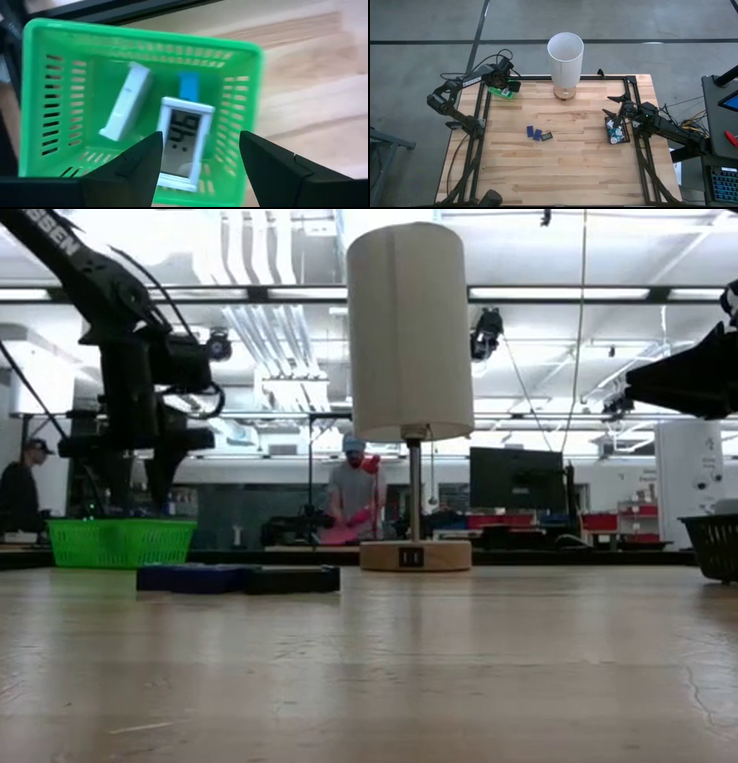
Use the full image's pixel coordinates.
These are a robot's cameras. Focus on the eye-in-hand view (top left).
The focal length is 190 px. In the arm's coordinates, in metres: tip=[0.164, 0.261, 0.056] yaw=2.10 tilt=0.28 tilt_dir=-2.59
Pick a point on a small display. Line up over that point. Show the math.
Small display: pixel (183, 141)
Where the gripper would land: (201, 132)
Offset right in the image ≈ -0.012 m
Offset up in the image ≈ -0.007 m
Image right, in the arm's axes = (cos(yaw), sin(yaw)) = (cos(2.10), sin(2.10)) = (-0.505, 0.863)
Image up, in the arm's axes = (-sin(yaw), cos(yaw)) = (-0.863, -0.505)
Move = offset right * image right + offset up * image up = -0.012 * (-0.505, 0.863) + (-0.007) * (-0.863, -0.505) = (0.012, -0.007) m
Goal = tip + move = (0.164, 0.261) + (0.012, -0.007) = (0.176, 0.254) m
Length of the move = sqrt(0.012^2 + (-0.007)^2) = 0.014 m
Already lined up (within 0.02 m)? 0.014 < 0.02, so yes
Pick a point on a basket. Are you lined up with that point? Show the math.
Basket: pixel (143, 34)
Where the gripper would land: (201, 132)
Offset right in the image ≈ -0.036 m
Offset up in the image ≈ 0.063 m
Image right, in the arm's axes = (cos(yaw), sin(yaw)) = (cos(2.10), sin(2.10)) = (-0.505, 0.863)
Image up, in the arm's axes = (-sin(yaw), cos(yaw)) = (-0.863, -0.505)
Move = offset right * image right + offset up * image up = -0.036 * (-0.505, 0.863) + 0.063 * (-0.863, -0.505) = (-0.036, -0.063) m
Goal = tip + move = (0.164, 0.261) + (-0.036, -0.063) = (0.128, 0.198) m
Length of the move = sqrt((-0.036)^2 + (-0.063)^2) = 0.073 m
Lined up (within 0.02 m)? 0.073 >= 0.02, so no
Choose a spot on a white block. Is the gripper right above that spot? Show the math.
White block: pixel (125, 103)
Where the gripper would land: (201, 132)
Offset right in the image ≈ -0.056 m
Offset up in the image ≈ 0.019 m
Image right, in the arm's axes = (cos(yaw), sin(yaw)) = (cos(2.10), sin(2.10)) = (-0.505, 0.863)
Image up, in the arm's axes = (-sin(yaw), cos(yaw)) = (-0.863, -0.505)
Move = offset right * image right + offset up * image up = -0.056 * (-0.505, 0.863) + 0.019 * (-0.863, -0.505) = (0.012, -0.058) m
Goal = tip + move = (0.164, 0.261) + (0.012, -0.058) = (0.176, 0.203) m
Length of the move = sqrt(0.012^2 + (-0.058)^2) = 0.059 m
Lined up (within 0.02 m)? 0.059 >= 0.02, so no
